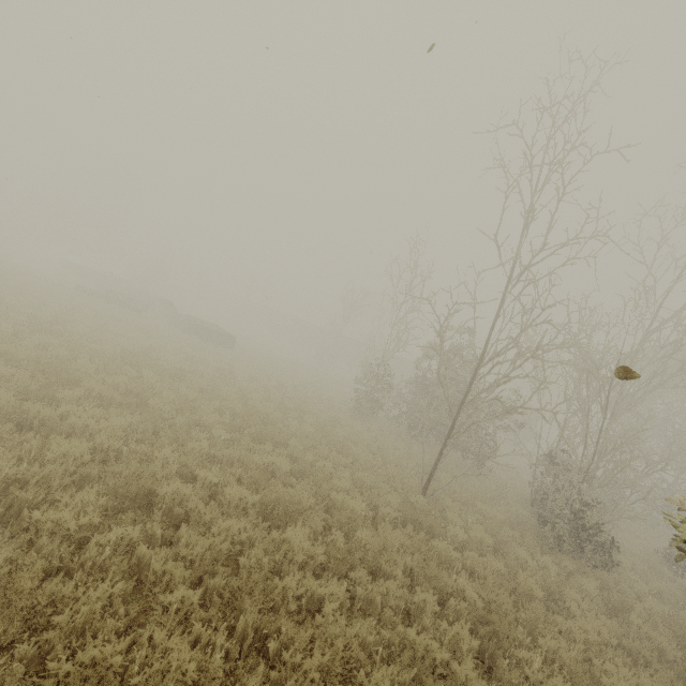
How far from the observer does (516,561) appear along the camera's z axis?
9086 millimetres

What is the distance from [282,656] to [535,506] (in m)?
13.5

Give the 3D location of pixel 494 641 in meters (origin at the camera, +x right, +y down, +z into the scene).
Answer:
(2.40, 4.72, 5.42)

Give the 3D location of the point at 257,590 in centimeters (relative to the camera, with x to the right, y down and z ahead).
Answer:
(-116, 337, 468)

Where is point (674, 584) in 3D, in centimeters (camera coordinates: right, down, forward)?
(1108, 808, 1146)

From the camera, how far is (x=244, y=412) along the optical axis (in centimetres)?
1162

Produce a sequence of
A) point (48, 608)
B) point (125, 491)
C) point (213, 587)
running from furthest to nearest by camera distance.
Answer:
point (125, 491) > point (213, 587) > point (48, 608)

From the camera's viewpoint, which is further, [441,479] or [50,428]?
[441,479]

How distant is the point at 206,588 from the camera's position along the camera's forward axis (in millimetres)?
4555

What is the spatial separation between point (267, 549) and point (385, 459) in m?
8.93

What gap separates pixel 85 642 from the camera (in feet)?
10.7

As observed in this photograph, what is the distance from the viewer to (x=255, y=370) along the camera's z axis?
21062 mm

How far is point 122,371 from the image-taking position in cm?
1110

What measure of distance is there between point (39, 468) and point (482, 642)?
24.5 ft

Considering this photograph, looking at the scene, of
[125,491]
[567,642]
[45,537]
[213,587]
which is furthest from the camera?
[567,642]

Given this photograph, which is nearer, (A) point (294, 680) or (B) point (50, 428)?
(A) point (294, 680)

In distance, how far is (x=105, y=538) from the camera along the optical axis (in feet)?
14.0

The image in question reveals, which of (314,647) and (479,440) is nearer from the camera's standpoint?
(314,647)

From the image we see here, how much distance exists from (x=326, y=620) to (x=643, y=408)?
101 ft

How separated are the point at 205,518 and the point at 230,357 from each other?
18.3m

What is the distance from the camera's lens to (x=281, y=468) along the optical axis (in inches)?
333
